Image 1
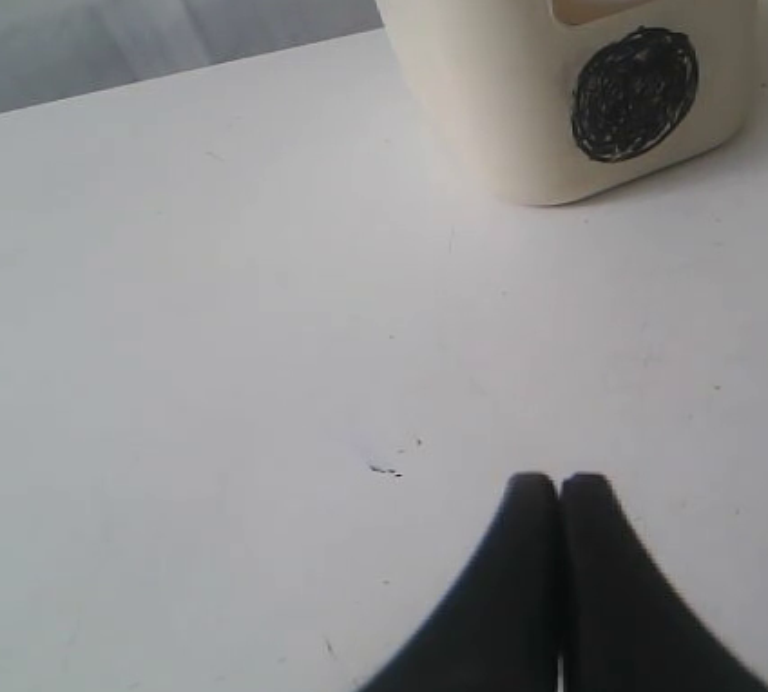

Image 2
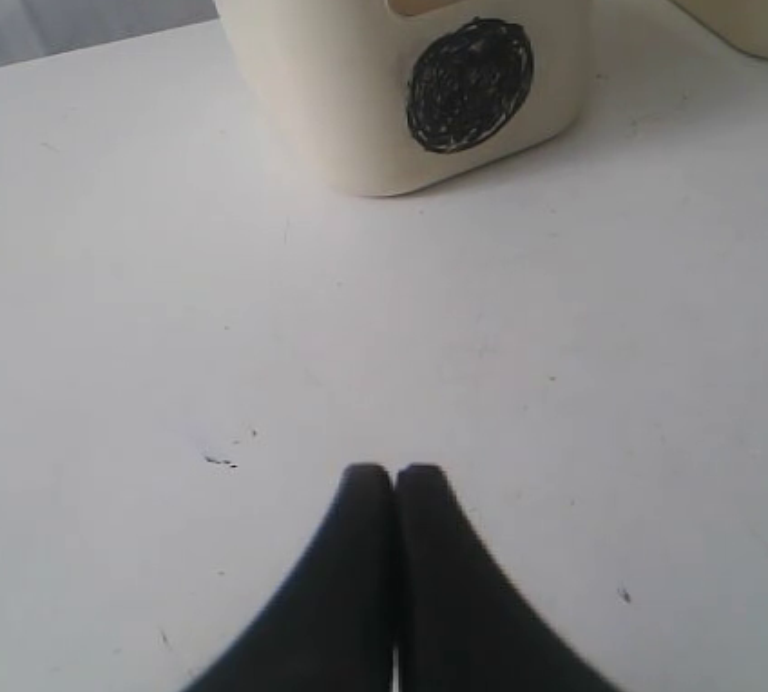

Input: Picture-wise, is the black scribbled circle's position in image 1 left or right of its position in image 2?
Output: Right
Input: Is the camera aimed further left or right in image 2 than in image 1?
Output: Right
